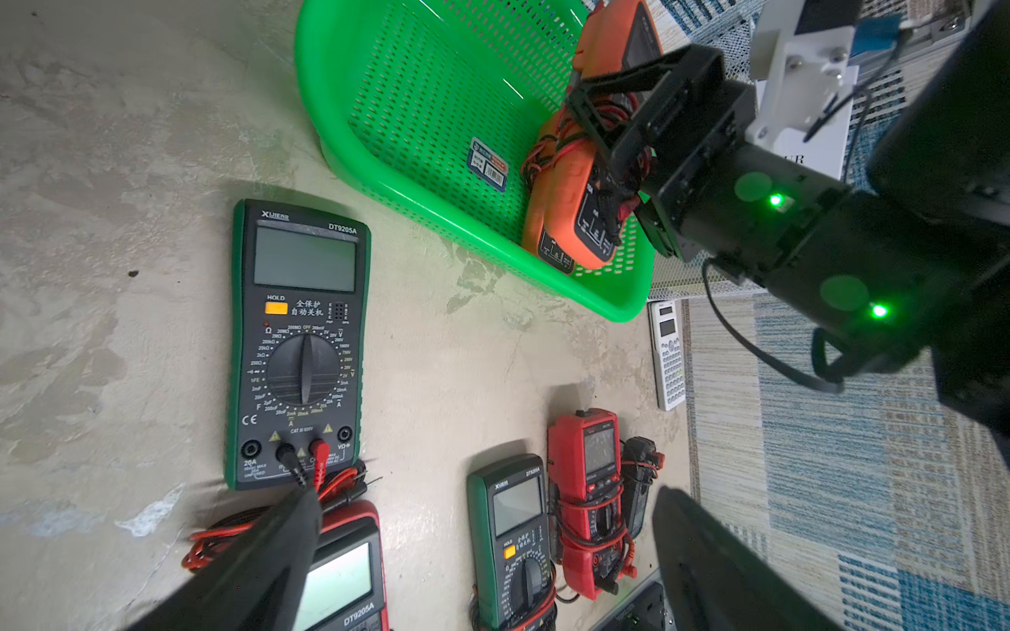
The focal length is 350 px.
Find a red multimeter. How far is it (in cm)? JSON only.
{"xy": [584, 437], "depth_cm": 37.2}
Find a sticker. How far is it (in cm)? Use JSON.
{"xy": [485, 163], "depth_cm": 36.8}
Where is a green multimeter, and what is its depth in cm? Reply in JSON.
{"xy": [300, 251], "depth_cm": 23.4}
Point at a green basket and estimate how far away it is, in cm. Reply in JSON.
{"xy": [418, 75], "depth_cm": 32.3}
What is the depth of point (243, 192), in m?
0.237
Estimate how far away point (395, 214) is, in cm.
30.4
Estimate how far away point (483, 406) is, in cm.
35.3
